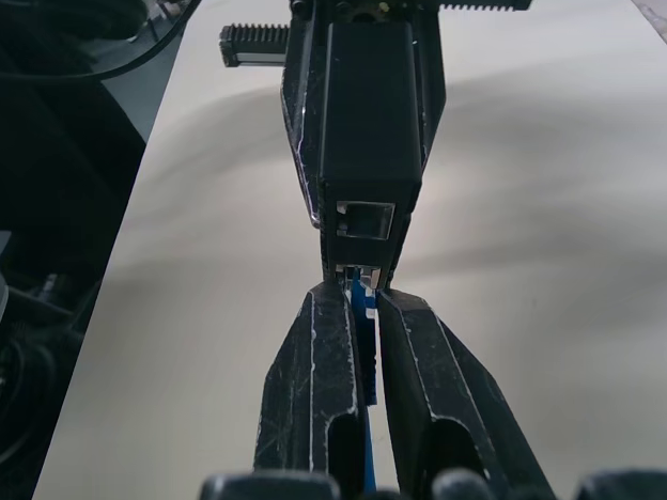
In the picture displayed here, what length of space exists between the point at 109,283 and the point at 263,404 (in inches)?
9.42

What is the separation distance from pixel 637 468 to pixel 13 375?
1.114 feet

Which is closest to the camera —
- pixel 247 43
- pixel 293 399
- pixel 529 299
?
pixel 293 399

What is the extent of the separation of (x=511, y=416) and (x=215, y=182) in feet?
0.868

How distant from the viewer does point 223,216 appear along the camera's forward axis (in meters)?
0.273

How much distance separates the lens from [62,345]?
311mm

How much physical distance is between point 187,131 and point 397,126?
29.2 cm

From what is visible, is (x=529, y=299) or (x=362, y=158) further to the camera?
(x=529, y=299)

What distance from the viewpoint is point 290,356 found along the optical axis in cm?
7.1

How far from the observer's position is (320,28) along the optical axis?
0.110m

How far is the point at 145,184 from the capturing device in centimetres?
30.7

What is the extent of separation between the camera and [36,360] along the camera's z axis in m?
0.284

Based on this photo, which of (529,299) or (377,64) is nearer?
(377,64)

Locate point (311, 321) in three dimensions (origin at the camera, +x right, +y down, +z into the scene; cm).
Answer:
(-0.4, 1.3, 7.7)

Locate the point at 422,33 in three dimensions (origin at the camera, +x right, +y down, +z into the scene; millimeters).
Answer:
(24, -57, 111)

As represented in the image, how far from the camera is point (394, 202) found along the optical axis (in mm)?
76

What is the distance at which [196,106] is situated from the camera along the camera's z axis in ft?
1.143
